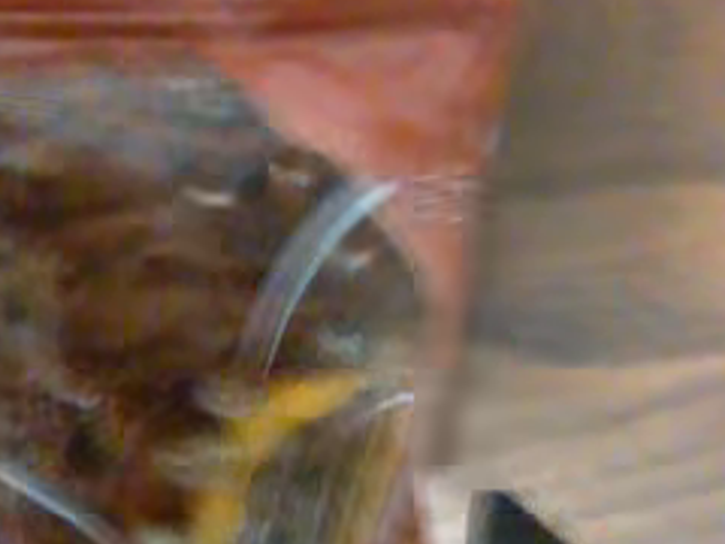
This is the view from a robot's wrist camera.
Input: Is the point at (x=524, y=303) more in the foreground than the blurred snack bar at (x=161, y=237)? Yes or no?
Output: no
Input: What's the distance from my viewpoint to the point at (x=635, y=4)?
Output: 0.09 metres
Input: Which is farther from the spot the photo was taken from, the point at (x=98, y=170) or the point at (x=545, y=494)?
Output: the point at (x=545, y=494)
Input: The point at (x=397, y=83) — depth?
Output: 0.08 metres
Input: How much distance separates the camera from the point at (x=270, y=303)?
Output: 0.08 metres
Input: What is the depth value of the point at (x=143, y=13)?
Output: 0.07 metres
